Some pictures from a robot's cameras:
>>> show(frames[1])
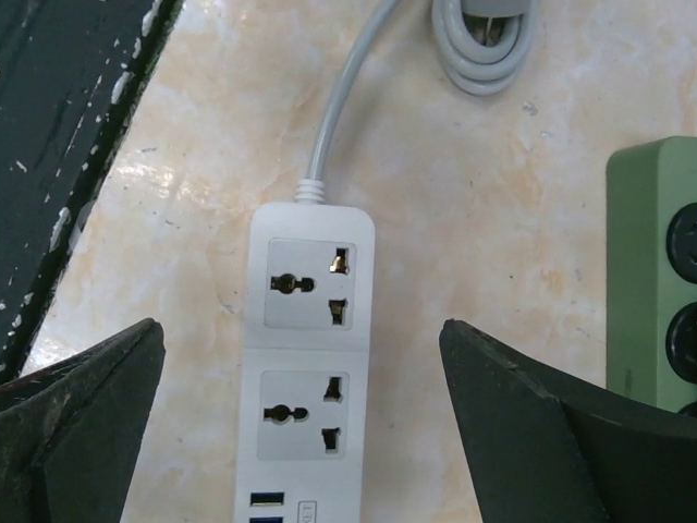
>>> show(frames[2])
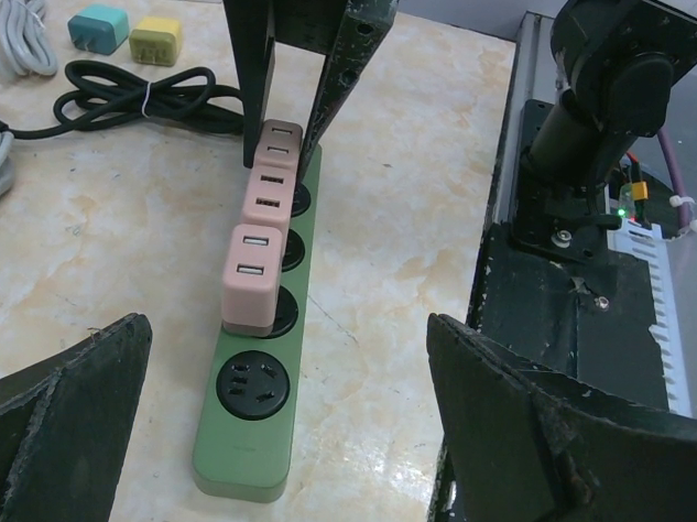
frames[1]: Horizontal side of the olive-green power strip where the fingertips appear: left
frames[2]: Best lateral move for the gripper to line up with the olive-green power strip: left.
